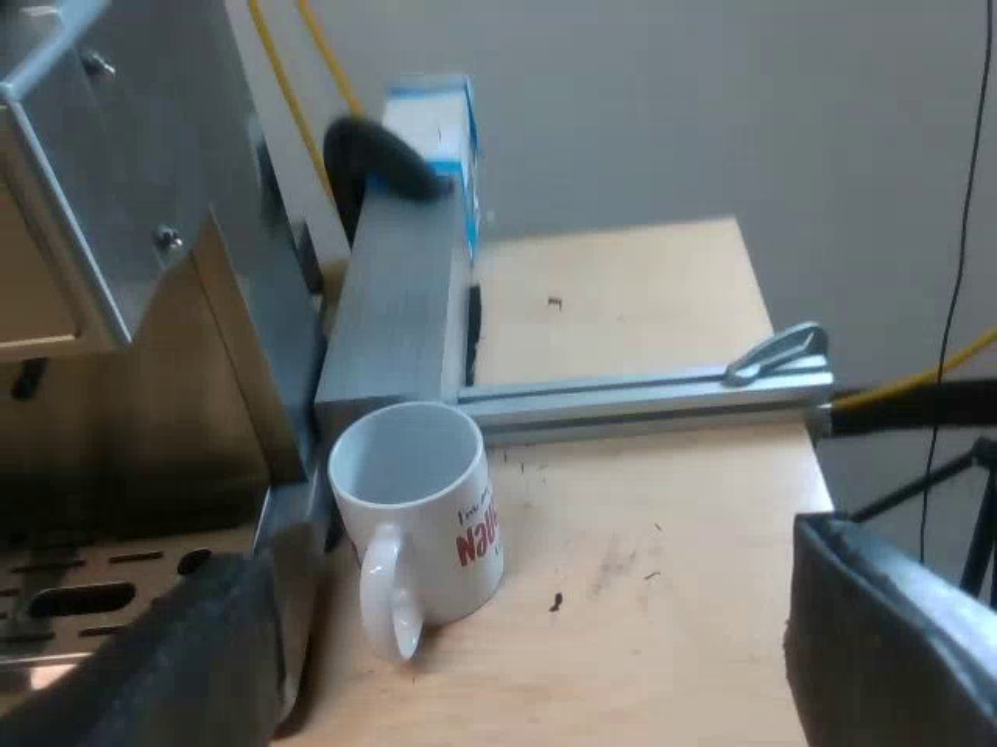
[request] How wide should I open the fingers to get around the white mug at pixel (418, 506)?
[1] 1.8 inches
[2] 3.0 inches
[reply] [2] 3.0 inches
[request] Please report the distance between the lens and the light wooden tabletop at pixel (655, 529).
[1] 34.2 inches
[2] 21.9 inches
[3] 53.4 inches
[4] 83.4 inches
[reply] [2] 21.9 inches
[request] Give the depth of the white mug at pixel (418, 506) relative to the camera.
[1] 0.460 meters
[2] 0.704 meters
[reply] [1] 0.460 meters
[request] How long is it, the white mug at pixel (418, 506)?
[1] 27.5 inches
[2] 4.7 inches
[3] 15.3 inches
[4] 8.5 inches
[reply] [2] 4.7 inches
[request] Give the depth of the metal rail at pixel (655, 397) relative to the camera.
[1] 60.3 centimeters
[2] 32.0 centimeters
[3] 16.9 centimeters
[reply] [1] 60.3 centimeters
